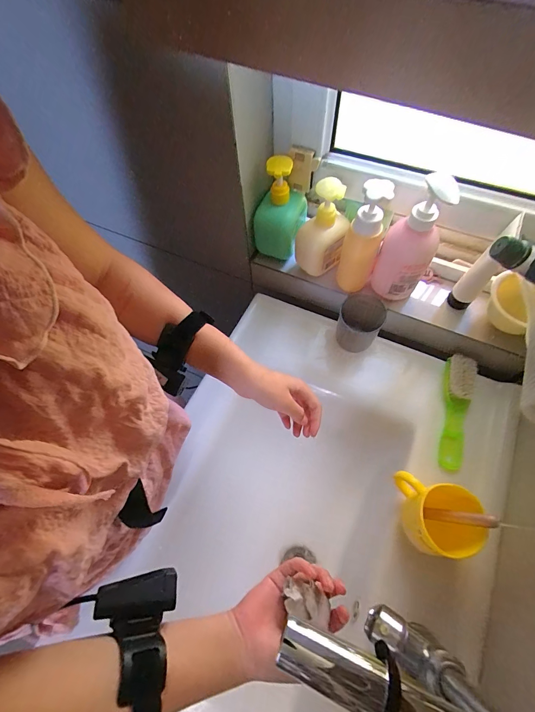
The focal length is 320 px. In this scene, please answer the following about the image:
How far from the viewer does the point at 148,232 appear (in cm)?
70.0

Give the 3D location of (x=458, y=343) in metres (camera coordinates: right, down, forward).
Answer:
(0.328, -0.021, 0.552)

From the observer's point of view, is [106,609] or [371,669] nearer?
[371,669]

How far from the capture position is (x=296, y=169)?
532mm

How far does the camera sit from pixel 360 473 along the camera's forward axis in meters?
0.563

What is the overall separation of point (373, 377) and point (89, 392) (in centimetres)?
47.1

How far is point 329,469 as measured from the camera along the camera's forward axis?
1.906 feet

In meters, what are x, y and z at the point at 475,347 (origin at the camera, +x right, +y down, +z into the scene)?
(0.347, -0.014, 0.539)

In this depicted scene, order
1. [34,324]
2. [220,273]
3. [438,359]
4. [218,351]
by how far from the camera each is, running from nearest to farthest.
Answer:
[34,324] → [218,351] → [438,359] → [220,273]

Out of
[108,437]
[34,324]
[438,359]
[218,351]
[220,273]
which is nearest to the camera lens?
[34,324]

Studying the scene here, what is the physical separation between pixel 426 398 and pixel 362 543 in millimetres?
261

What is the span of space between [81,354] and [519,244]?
360 millimetres

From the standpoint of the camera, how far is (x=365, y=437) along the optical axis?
56.1 centimetres

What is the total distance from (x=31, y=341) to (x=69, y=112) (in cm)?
54.9

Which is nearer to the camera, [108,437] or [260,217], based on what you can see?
[108,437]

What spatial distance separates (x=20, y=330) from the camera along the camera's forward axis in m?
0.172

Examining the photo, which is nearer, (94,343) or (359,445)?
(94,343)

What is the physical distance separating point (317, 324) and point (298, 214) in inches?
7.75

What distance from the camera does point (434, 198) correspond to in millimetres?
420

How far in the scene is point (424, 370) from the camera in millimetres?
551

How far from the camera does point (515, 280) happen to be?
0.479 metres

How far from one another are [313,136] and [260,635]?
0.644 m

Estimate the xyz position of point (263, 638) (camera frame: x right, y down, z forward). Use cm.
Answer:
(-0.3, 27.3, 31.1)
